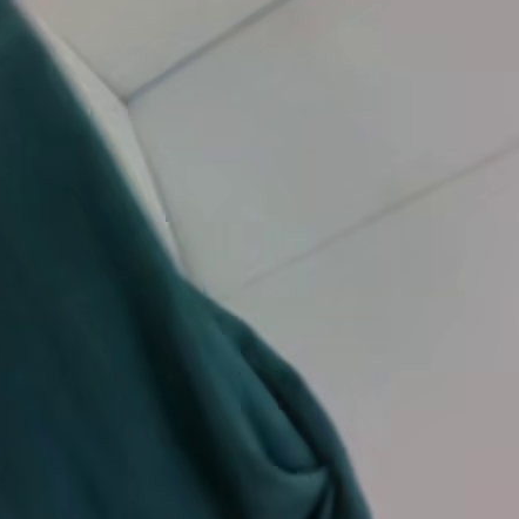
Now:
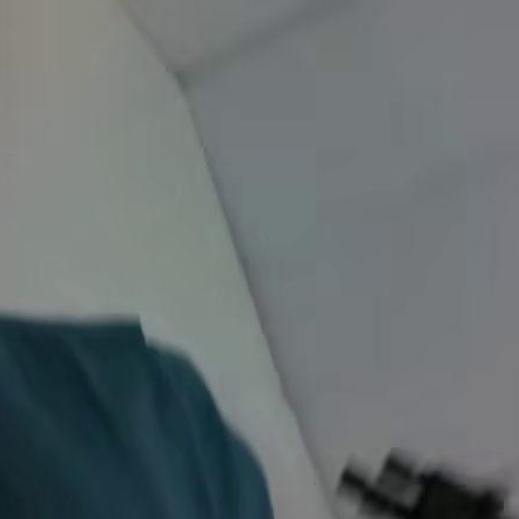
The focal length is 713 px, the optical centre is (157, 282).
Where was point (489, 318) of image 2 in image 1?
[450, 322]
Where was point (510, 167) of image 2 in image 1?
[462, 149]
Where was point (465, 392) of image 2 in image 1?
[431, 407]
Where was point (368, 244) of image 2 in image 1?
[316, 246]
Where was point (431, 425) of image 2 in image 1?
[397, 446]
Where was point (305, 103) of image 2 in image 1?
[240, 94]
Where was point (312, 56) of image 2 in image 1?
[244, 42]
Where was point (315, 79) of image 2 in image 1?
[248, 66]
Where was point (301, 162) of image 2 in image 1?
[240, 160]
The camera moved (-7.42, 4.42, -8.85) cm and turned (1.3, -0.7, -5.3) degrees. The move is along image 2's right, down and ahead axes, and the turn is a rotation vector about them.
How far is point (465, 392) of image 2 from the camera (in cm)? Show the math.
In image 1: (431, 407)
Lens distortion: small
Without the rotation = (431, 407) rotated by (-1.3, 0.7, 5.3) degrees = (429, 450)
Parallax in y = 450 - 392 = 58 px
Pixels from centre = 450 - 282 = 168 px
Depth = (focal length * move down - pixels from centre * move ahead) / parallax = (713 * 4.42 - 168 * (-8.85)) / 58 = (3151.46 - (-1486.8)) / 58 = 4638.26 / 58 = 80.0 cm
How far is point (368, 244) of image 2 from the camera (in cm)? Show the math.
In image 1: (316, 246)
Lens distortion: small
Without the rotation = (316, 246) rotated by (-1.3, 0.7, 5.3) degrees = (327, 277)
Parallax in x = 327 - 368 = -41 px
Pixels from centre = 327 - 157 = 170 px
Depth = (focal length * move right - pixels from centre * move ahead) / parallax = (713 * (-7.42) - 170 * (-8.85)) / (-41) = (-5290.46 - (-1504.5)) / (-41) = -3785.96 / (-41) = 92.3 cm
